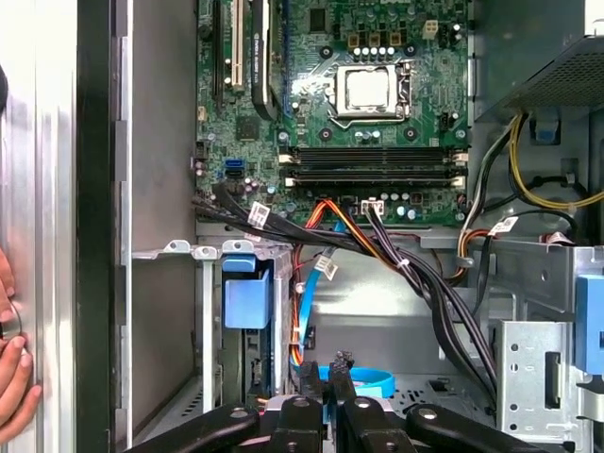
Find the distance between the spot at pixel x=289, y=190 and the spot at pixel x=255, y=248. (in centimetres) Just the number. 14.0
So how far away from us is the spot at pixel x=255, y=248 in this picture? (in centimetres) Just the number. 20.6
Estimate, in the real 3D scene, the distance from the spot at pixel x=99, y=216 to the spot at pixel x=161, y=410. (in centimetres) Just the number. 15.7
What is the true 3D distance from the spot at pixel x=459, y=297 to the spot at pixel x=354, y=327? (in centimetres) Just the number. 11.9
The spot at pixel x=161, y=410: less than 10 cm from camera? No.
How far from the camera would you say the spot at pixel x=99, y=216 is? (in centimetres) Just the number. 19.0
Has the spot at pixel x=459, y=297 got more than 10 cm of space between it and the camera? Yes.
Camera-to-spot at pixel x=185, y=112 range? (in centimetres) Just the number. 32.3
